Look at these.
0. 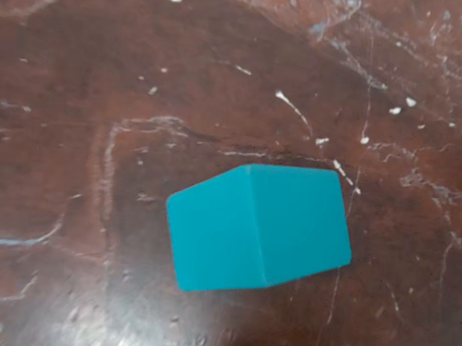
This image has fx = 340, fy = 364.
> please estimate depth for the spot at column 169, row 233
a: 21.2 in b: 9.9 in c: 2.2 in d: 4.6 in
d
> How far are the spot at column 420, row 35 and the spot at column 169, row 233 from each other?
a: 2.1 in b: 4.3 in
b
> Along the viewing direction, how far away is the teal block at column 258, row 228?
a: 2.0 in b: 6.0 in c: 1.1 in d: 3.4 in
d
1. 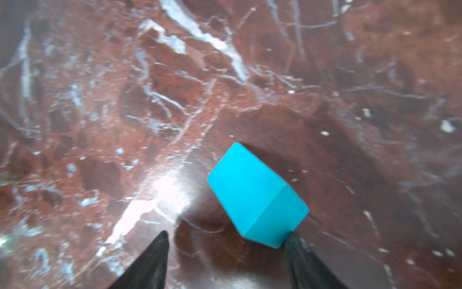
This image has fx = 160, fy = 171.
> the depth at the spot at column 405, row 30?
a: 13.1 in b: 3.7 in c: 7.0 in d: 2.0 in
b
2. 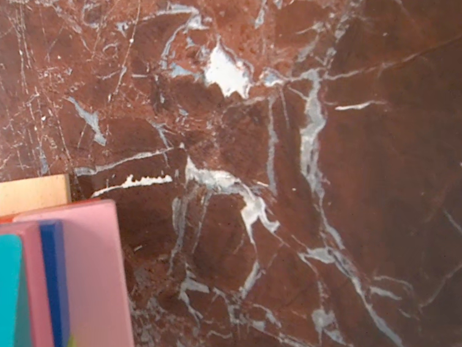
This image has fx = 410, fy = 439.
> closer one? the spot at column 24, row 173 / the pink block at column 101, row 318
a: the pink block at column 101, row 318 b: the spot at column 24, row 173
a
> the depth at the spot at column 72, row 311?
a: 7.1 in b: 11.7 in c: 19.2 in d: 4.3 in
d
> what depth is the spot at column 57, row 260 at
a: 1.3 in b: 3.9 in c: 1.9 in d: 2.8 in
b
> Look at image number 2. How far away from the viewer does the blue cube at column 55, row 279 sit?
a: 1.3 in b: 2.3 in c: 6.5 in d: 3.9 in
d
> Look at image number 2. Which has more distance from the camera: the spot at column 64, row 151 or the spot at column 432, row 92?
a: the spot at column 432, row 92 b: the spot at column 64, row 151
a
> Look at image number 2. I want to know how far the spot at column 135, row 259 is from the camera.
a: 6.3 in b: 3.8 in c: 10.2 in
a
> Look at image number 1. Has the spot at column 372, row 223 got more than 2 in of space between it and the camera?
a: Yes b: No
a
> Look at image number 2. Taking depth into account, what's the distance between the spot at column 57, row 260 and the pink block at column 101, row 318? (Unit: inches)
0.9 in
